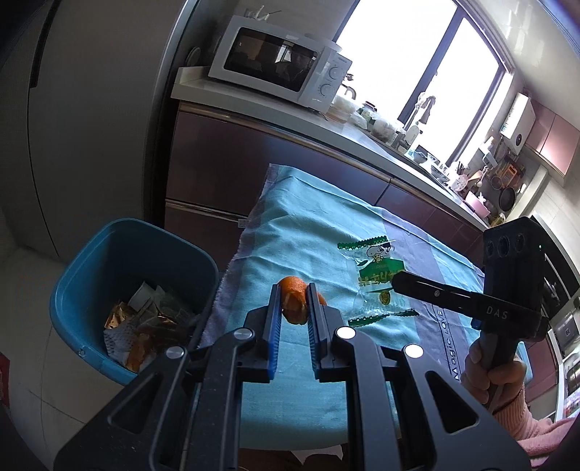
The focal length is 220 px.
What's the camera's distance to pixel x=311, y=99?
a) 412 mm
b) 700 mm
b
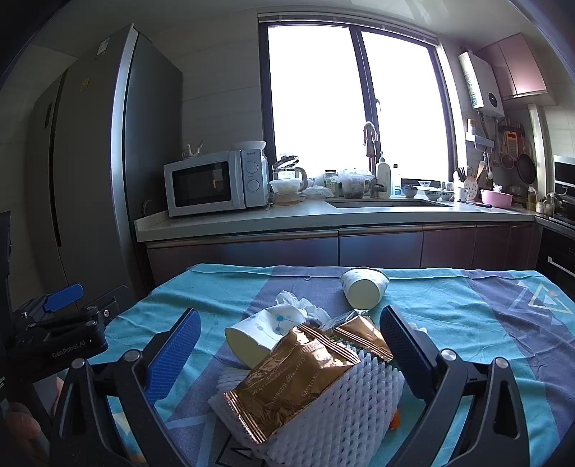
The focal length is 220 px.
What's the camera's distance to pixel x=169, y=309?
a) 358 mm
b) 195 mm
a
